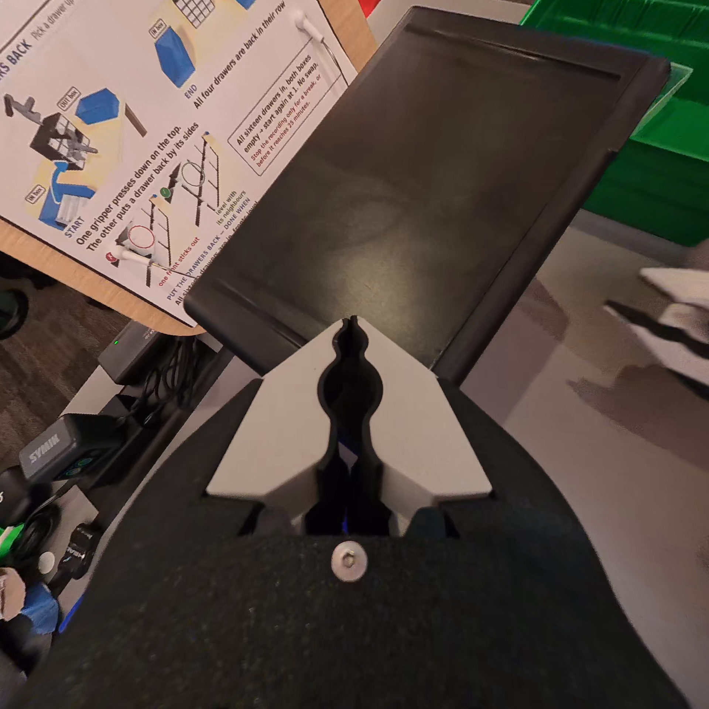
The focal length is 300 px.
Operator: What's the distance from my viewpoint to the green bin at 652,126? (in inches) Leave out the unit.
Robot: 14.4
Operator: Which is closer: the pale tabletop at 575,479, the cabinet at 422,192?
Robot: cabinet
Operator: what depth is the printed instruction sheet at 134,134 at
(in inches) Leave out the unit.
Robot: 8.3
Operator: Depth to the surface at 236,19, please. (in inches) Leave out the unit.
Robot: 8.7
